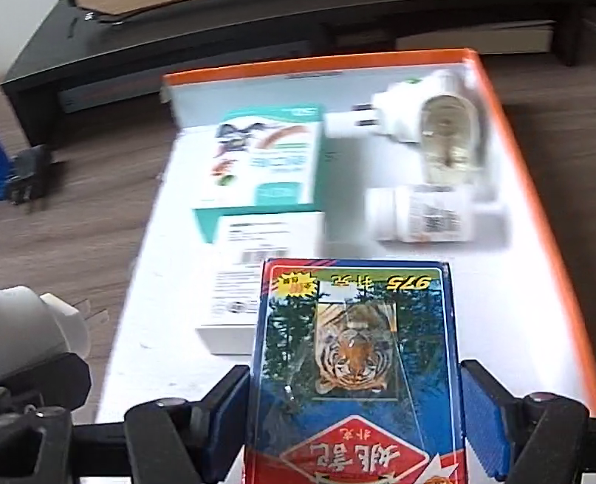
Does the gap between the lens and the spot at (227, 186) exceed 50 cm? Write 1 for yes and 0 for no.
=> 0
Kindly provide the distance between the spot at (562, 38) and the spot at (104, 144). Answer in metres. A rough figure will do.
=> Roughly 0.40 m
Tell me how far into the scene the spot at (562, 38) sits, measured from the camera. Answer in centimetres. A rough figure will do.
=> Roughly 42 cm
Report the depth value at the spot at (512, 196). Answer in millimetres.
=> Roughly 287 mm
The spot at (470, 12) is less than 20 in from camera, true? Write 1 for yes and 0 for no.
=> 1
